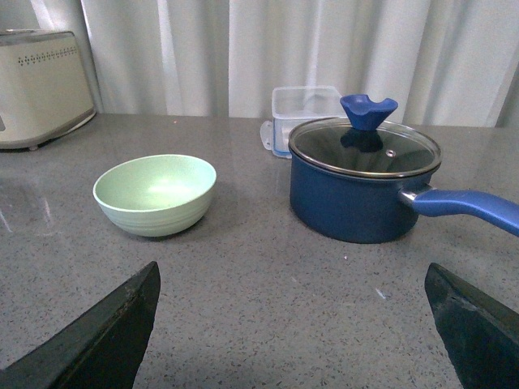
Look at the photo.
the green bowl located at (156,194)_width ... 121 millimetres
the whole pot located at (361,174) or the green bowl located at (156,194) in front ... The whole pot
